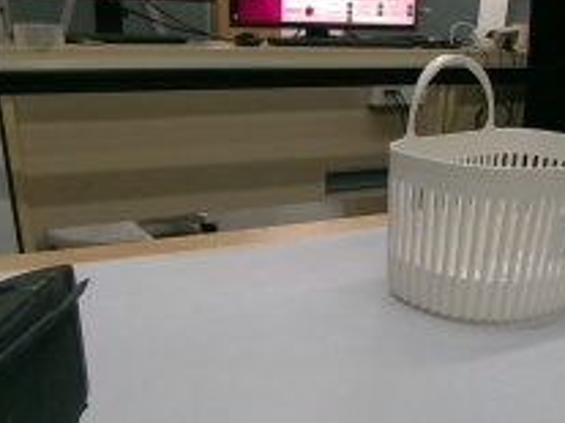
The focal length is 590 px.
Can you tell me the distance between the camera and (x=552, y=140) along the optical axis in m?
0.441

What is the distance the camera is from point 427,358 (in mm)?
323

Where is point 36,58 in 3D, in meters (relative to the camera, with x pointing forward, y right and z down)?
(1.307, -0.524, -0.325)

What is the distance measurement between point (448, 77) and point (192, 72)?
0.628 m

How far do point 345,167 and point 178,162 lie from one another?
0.479 m

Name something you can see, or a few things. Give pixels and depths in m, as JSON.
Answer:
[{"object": "basket", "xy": [498, 216], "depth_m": 0.339}, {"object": "wooden desk", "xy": [247, 126], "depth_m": 1.561}]

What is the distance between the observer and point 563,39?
1.396m

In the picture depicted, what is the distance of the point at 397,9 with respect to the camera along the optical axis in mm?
1895

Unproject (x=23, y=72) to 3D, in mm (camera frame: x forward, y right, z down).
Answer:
(1045, -442, -237)

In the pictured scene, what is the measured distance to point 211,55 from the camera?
1.451 metres

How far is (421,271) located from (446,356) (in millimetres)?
61

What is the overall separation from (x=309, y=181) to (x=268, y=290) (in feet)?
4.193

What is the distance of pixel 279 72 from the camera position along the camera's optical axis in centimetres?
122.6

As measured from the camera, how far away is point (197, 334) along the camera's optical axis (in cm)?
35.1

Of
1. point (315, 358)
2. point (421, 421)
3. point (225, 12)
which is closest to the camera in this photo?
point (421, 421)

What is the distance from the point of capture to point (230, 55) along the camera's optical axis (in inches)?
57.74

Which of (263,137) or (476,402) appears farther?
(263,137)

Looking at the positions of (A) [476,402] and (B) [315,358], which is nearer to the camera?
(A) [476,402]
